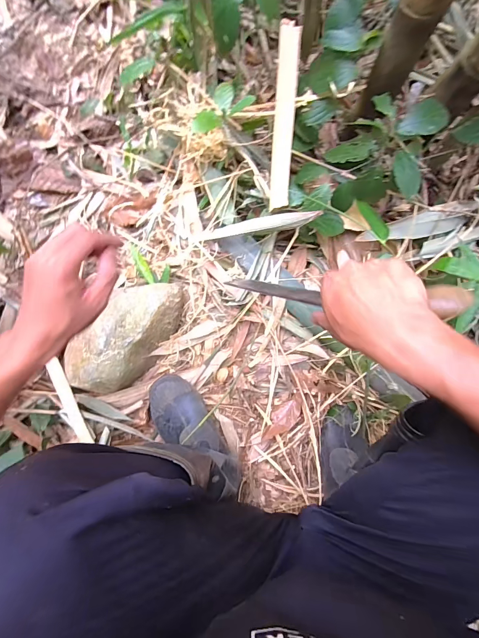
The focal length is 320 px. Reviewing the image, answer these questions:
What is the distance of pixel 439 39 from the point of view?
539 millimetres

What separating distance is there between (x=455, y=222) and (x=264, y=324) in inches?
16.31

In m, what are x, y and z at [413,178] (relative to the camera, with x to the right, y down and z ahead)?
(0.267, -0.215, 0.493)

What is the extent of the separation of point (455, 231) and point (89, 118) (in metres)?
0.862

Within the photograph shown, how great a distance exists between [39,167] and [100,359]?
0.500 meters

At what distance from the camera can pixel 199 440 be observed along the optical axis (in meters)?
0.553

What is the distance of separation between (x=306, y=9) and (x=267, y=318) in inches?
18.59

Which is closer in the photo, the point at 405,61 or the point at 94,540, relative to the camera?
the point at 94,540

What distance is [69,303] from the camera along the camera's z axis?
30.4cm

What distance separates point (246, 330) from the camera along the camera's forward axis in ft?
2.175

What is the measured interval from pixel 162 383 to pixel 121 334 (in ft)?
0.383

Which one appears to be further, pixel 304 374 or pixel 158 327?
pixel 304 374

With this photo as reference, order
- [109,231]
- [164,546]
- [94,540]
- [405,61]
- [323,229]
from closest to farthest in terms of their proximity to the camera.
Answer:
[94,540] → [164,546] → [405,61] → [323,229] → [109,231]

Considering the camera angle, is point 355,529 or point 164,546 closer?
point 164,546

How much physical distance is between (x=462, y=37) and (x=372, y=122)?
232 millimetres

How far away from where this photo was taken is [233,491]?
1.625 feet

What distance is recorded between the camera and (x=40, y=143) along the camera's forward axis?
762 mm

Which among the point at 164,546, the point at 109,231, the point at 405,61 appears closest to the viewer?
the point at 164,546

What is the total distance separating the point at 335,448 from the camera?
0.617m

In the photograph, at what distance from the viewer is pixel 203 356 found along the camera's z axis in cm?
65.3

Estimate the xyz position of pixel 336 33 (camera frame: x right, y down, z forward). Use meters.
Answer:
(0.135, -0.396, 0.447)

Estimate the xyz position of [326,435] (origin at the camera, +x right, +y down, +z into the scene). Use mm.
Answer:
(172, 230, 636)

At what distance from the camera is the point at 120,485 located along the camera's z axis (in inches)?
9.45
